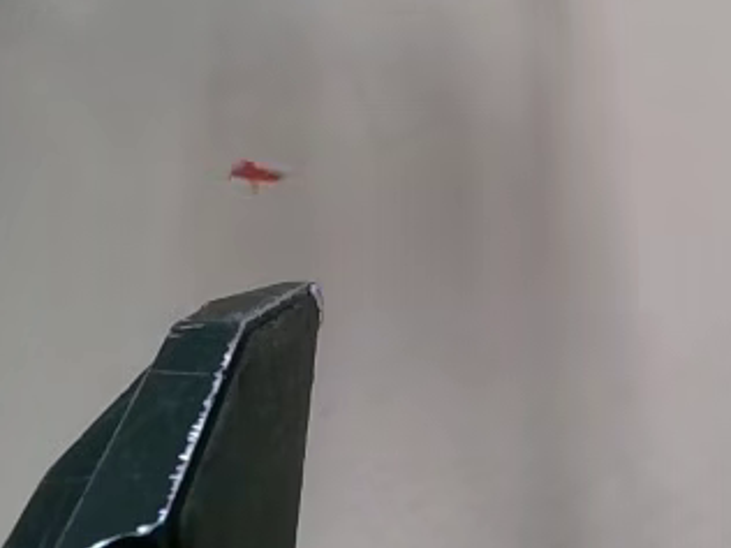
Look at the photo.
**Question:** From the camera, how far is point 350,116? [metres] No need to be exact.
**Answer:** Approx. 0.26 metres

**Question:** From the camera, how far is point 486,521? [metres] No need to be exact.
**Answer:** Approx. 0.19 metres

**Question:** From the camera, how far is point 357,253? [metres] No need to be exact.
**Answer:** Approx. 0.23 metres

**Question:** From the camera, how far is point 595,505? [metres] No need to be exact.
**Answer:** Approx. 0.19 metres

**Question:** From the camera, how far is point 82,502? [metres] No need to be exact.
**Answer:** Approx. 0.06 metres

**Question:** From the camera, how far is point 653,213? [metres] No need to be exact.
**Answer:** Approx. 0.23 metres

